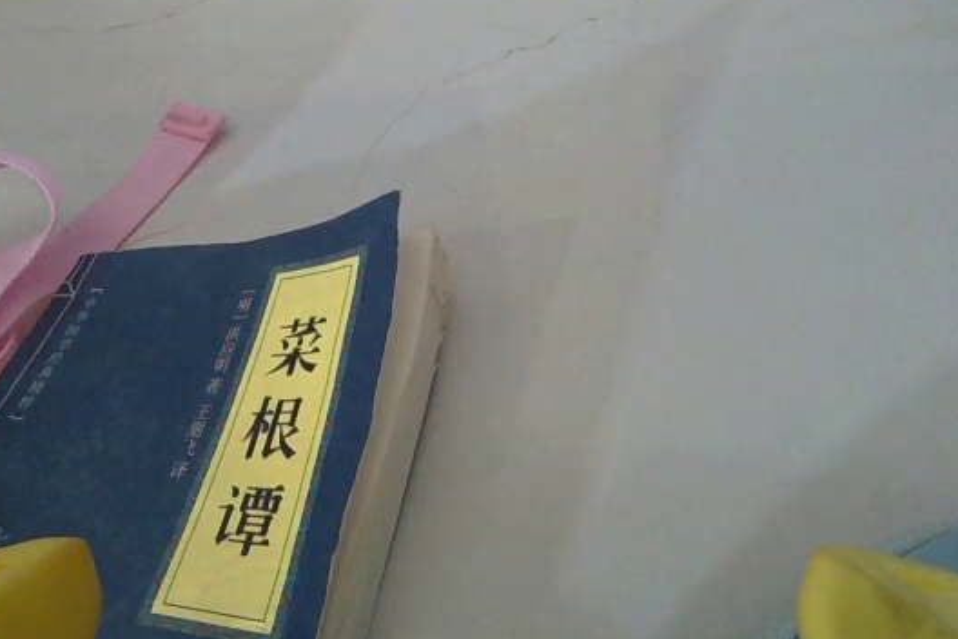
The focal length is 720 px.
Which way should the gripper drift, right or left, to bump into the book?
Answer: left
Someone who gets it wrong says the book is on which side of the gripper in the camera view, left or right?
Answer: right
